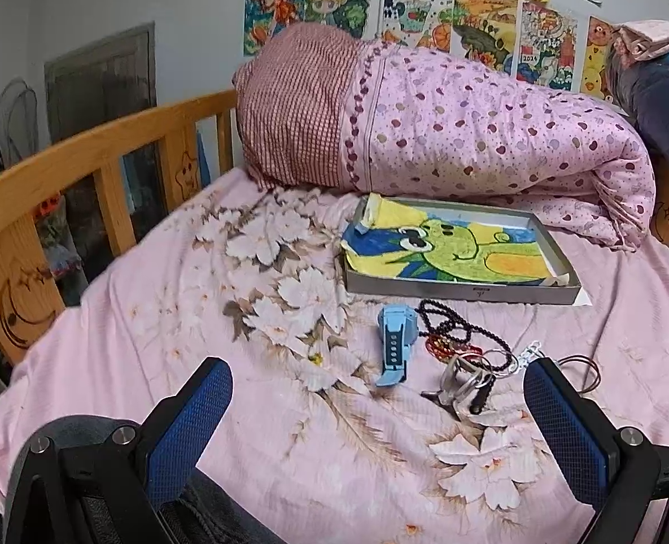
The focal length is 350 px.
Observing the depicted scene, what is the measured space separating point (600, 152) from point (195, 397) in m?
0.72

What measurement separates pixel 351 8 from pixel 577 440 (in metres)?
1.41

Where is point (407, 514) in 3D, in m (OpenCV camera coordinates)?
(0.051, 0.191, 0.220)

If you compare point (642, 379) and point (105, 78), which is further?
point (105, 78)

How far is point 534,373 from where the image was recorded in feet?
0.31

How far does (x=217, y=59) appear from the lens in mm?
1197

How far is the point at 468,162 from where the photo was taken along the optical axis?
1.927ft

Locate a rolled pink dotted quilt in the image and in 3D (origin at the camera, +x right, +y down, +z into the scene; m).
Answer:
(457, 135), at (0.225, -0.255, 0.583)

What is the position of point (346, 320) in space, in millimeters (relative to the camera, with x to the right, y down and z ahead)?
(14, 58, 414)

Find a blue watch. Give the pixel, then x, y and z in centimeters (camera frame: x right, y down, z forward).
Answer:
(394, 342), at (5.9, 7.1, 34.2)

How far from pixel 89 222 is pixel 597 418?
2.29 meters

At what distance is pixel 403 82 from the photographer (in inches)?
25.02

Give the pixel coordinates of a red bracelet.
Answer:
(449, 347)

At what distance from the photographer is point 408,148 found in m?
0.61

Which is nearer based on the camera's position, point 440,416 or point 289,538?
point 289,538

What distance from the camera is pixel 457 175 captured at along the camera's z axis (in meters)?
0.61

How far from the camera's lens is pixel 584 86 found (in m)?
1.01

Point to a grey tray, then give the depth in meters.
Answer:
[463,289], 0.437 meters

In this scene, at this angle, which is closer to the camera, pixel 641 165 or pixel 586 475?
pixel 586 475

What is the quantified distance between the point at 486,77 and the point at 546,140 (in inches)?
9.23

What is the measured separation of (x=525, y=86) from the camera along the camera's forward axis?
0.64 meters
